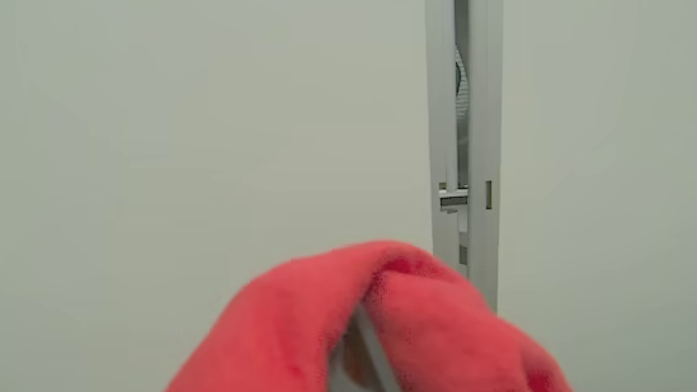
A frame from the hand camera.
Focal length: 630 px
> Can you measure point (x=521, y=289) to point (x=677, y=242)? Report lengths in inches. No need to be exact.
approx. 7 in
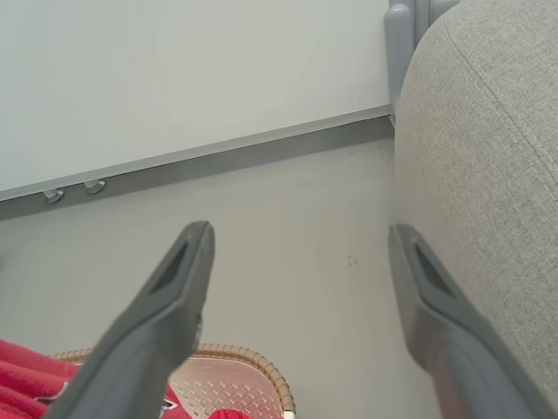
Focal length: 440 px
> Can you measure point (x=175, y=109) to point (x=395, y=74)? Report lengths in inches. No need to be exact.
approx. 14 in
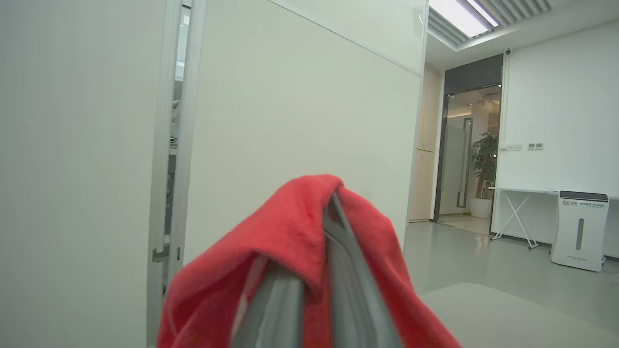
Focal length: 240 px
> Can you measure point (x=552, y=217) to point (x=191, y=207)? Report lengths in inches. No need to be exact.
approx. 137 in
